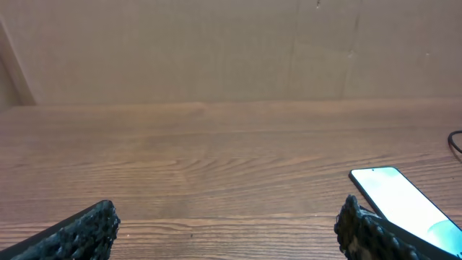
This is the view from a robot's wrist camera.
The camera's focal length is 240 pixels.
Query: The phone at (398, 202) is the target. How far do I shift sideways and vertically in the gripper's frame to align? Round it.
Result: Right by 22 cm; down by 15 cm
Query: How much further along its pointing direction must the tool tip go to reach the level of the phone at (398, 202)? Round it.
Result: Approximately 16 cm
